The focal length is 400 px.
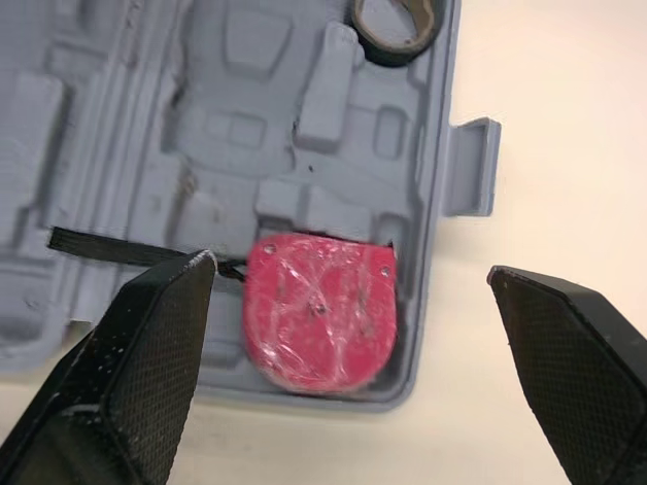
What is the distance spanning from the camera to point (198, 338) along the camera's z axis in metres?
0.090

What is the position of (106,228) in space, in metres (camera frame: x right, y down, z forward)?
(-0.079, -0.005, 0.147)

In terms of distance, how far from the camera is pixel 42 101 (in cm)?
14.8

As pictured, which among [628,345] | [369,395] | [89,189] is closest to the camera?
[628,345]

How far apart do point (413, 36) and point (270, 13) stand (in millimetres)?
65

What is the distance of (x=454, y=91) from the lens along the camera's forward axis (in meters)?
0.198

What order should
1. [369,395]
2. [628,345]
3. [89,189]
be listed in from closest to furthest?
[628,345]
[89,189]
[369,395]

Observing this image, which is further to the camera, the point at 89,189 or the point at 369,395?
the point at 369,395

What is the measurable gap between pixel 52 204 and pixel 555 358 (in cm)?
16.2

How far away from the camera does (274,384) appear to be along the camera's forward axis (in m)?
0.160

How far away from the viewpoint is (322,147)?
0.170m

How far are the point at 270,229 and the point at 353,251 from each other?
35 millimetres

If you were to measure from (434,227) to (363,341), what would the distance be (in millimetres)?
57

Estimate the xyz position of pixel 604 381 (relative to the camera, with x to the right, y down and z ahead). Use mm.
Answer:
(44, 22, 63)

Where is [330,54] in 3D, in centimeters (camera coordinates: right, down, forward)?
(0.3, -8.0, 17.2)

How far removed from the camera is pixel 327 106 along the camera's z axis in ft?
0.555

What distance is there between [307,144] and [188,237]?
0.061m

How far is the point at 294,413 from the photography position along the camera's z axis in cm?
17.2

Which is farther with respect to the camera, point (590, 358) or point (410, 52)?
point (410, 52)

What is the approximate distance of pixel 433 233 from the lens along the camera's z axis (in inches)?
6.76

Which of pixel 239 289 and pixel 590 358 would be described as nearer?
pixel 590 358

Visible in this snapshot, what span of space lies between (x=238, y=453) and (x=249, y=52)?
0.550 ft

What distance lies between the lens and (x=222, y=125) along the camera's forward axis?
168 mm
